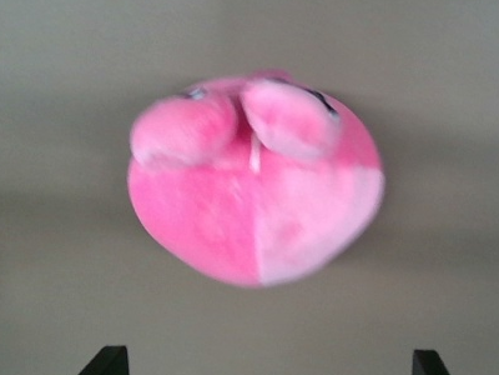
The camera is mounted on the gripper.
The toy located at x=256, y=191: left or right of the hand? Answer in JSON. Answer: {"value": "left"}
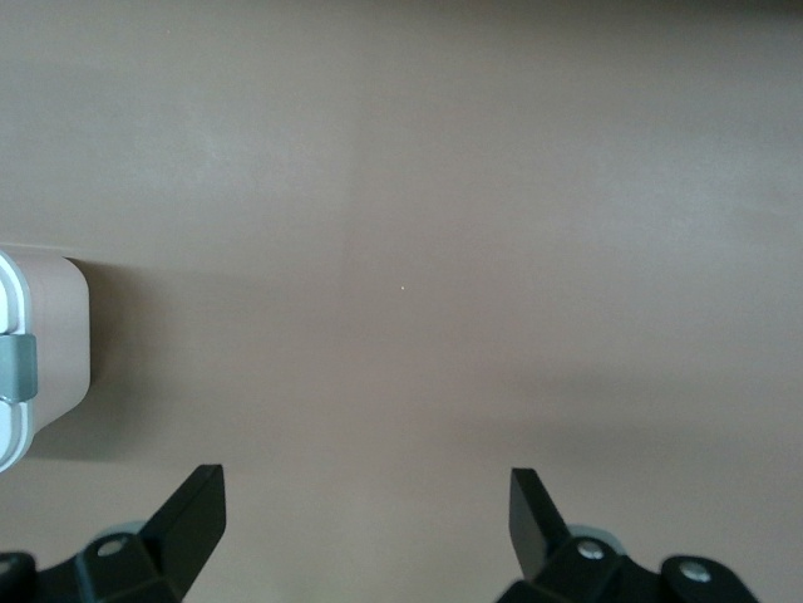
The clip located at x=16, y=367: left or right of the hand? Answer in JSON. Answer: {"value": "left"}
